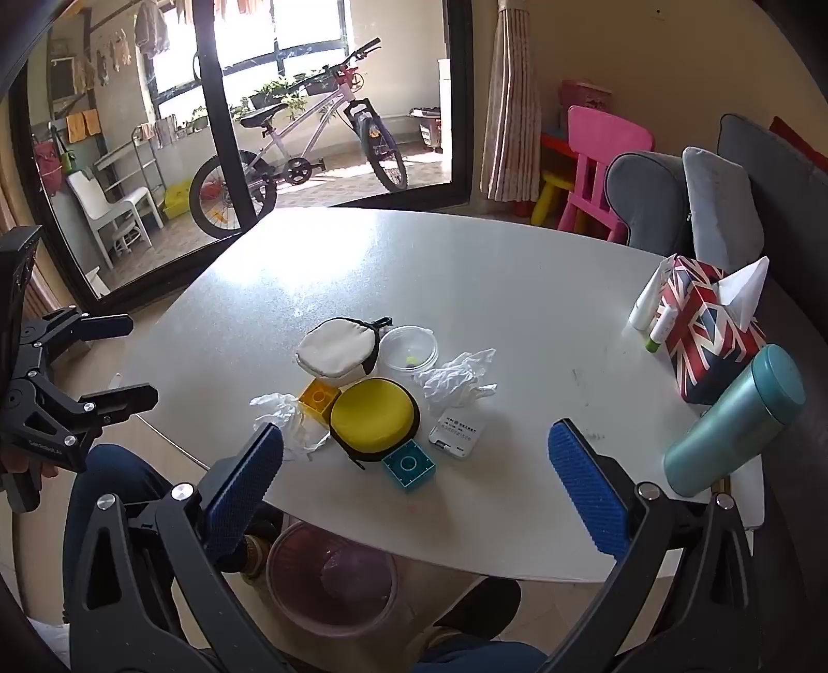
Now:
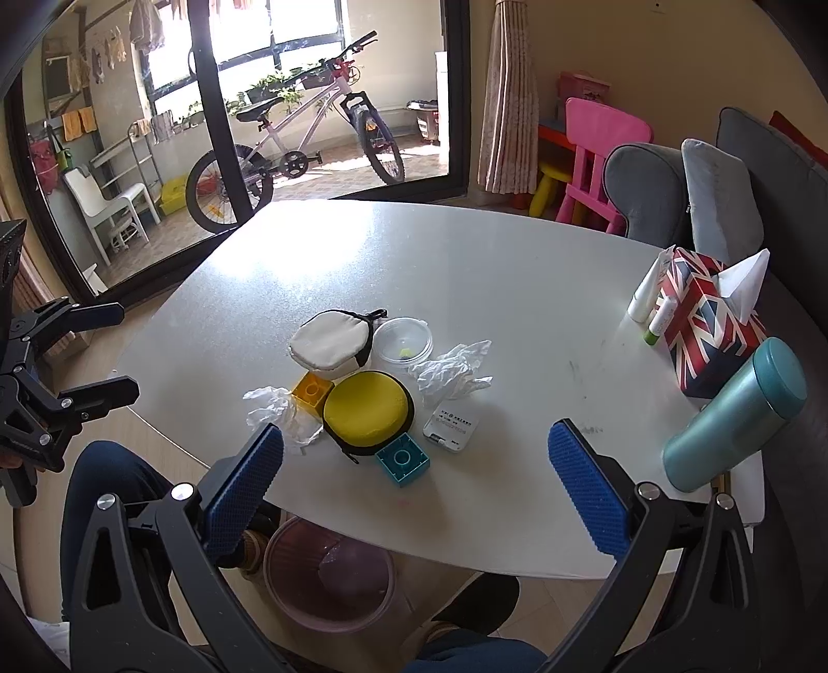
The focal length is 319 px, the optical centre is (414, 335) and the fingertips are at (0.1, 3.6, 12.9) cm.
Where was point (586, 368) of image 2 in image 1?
[588, 375]
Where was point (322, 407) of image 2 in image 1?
[329, 414]
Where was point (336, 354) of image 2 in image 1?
[343, 362]
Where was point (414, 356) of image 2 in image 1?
[419, 364]
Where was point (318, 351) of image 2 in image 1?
[325, 358]
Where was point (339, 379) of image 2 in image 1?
[345, 386]
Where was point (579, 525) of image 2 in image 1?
[580, 525]
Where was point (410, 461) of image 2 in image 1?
[416, 467]
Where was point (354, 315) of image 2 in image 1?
[361, 322]
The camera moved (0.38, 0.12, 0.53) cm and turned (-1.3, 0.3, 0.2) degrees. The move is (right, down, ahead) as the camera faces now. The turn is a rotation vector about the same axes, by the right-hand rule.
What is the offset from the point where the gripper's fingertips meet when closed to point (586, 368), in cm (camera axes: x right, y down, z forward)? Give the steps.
Match in image 1: (588, 375)
Lens distortion: too large to triangulate
Depth by eye ≈ 30.3 cm
Right of the camera ≈ 18.3 cm
Down from the camera ≈ 3.5 cm
Offset = (right, down, depth) - fingertips = (18.3, 3.5, 30.3) - (0.1, 3.6, 12.9) = (18.2, -0.1, 17.4) cm
Between the fingers? no
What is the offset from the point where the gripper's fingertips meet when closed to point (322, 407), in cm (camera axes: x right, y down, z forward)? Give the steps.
Match in image 1: (329, 414)
Lens distortion: small
Without the rotation = (329, 414) rotated by (1.3, -0.3, -0.2) degrees = (328, 407)
Shift in x = 328 - 322 = 6 px, too small to triangulate
Depth by eye ≈ 27.3 cm
Right of the camera ≈ -8.2 cm
Down from the camera ≈ 6.4 cm
Offset = (right, down, depth) - fingertips = (-8.2, 6.4, 27.3) - (0.1, 3.6, 12.9) = (-8.3, 2.8, 14.4) cm
Between the fingers? no
